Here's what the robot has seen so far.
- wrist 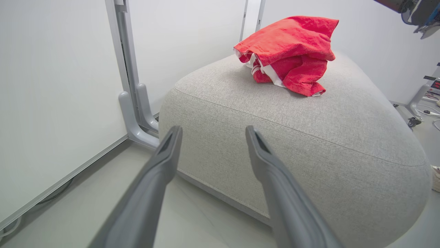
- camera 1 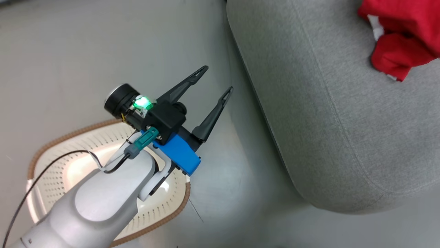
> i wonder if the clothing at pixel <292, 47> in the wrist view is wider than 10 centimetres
Yep
